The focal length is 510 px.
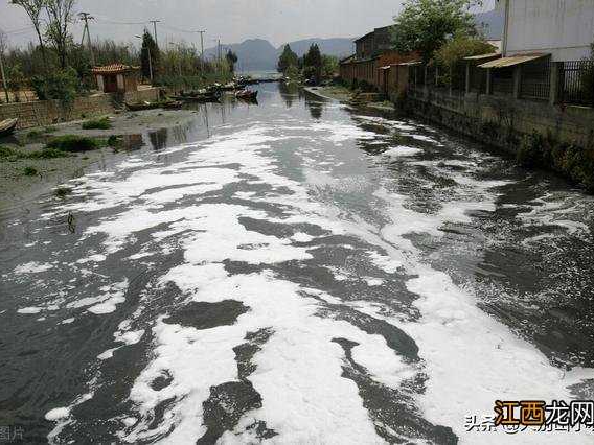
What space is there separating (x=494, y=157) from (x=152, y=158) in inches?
508

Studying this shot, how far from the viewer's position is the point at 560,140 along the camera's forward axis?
49.7 feet

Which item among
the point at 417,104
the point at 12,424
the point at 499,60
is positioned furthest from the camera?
the point at 417,104

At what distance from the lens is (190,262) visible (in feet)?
29.5

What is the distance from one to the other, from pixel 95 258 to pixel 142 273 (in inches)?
52.0

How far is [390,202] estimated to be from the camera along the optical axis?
504 inches

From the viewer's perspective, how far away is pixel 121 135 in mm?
26866

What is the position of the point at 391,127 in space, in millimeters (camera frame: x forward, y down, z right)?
(28182, -5190, 5191)

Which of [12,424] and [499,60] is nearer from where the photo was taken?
[12,424]

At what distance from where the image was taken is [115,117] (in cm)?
3602

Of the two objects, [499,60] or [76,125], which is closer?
[499,60]

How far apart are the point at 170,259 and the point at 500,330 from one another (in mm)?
5555

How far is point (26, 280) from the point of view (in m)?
8.54

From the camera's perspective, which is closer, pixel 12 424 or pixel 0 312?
pixel 12 424

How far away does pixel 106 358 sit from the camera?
6.20 meters

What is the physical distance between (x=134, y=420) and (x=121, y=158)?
1673 centimetres

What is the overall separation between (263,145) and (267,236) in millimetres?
12582

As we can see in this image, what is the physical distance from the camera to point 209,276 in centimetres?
844

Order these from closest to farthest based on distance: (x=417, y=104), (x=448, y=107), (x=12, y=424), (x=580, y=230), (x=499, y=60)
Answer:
1. (x=12, y=424)
2. (x=580, y=230)
3. (x=499, y=60)
4. (x=448, y=107)
5. (x=417, y=104)

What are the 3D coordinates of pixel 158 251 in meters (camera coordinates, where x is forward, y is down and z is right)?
(9.60, 0.54, -2.58)

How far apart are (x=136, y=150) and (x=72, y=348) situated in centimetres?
1689

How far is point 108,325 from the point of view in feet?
22.9

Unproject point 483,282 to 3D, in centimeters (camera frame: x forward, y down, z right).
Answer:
(796, 93, 289)
